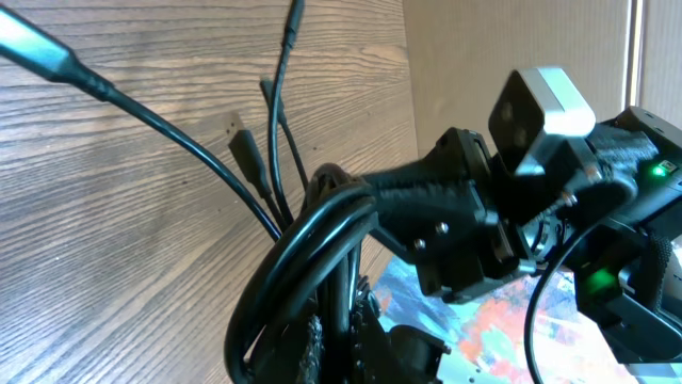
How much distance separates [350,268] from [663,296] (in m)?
0.25

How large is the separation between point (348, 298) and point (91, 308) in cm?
24.5

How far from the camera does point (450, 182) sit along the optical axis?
0.19m

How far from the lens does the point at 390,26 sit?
721 mm

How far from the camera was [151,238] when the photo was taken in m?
0.28

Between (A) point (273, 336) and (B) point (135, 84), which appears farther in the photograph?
(B) point (135, 84)

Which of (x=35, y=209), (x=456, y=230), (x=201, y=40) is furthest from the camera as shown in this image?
(x=201, y=40)

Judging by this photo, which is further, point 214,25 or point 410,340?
point 410,340

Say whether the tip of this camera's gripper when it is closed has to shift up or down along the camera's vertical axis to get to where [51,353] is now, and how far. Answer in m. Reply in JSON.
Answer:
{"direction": "down", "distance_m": 0.071}

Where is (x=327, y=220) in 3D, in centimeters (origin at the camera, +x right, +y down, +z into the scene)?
(-0.4, 0.7, 8.8)

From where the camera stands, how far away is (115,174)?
0.26m

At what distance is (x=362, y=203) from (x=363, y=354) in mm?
39

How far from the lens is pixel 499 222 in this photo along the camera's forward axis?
0.621 feet

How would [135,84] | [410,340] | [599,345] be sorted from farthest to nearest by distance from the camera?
1. [599,345]
2. [410,340]
3. [135,84]

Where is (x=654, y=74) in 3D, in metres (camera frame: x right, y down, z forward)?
(0.575, -0.217, 0.631)

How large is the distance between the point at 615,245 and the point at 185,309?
340 millimetres

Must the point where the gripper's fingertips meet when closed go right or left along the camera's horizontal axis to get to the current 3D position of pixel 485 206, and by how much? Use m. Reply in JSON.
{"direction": "right", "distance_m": 0.079}

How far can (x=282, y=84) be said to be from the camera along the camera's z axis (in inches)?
16.60

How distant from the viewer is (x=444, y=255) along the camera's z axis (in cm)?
20.9

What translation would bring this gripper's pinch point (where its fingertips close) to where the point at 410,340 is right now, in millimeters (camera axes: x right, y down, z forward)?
(83, 142, 315)

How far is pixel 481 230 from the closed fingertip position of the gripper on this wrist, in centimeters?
12.3

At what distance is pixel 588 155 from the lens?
149 millimetres

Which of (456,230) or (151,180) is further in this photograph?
(151,180)

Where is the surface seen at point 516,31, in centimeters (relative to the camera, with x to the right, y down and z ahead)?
(35.9, -33.2, 70.8)

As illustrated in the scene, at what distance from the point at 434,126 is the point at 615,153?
2.360 ft

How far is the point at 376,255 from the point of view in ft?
2.20

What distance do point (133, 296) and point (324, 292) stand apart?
249 millimetres
